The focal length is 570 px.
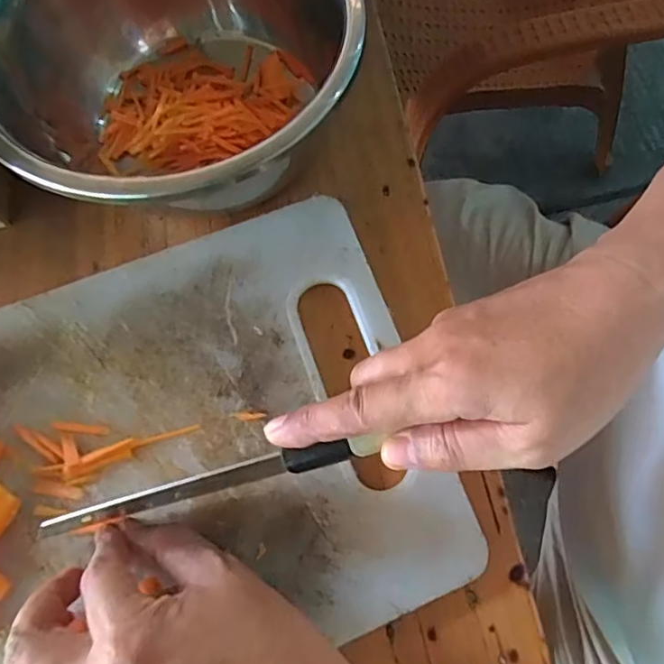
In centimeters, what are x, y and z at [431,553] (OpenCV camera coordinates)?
(5.6, 11.5, 31.5)

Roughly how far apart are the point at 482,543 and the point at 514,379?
0.452ft

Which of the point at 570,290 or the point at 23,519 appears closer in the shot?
the point at 570,290

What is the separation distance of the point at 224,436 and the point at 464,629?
166 millimetres

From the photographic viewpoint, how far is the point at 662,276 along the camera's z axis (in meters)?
0.222

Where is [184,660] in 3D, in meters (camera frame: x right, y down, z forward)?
(-0.056, 0.130, 0.261)

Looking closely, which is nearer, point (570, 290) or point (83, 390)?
point (570, 290)

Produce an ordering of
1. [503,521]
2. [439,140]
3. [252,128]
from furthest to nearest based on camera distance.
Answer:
[439,140], [252,128], [503,521]

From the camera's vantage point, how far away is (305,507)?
0.332 m

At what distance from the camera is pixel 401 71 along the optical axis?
2.525 ft

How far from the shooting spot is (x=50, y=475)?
0.355 metres

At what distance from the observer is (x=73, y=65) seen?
0.456m

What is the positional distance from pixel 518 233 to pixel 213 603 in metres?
0.429

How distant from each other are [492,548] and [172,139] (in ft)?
1.089

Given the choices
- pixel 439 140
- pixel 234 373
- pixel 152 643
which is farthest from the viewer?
pixel 439 140

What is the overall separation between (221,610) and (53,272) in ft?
0.833

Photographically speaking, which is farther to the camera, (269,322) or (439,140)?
(439,140)

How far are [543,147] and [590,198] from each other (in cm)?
13.6

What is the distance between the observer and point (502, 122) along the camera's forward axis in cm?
102.6

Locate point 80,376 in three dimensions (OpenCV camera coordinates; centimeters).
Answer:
(-14.5, 2.3, 37.3)

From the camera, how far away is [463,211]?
59.6cm

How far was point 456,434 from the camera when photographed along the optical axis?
9.25 inches

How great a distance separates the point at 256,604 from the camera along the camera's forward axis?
28.2 centimetres
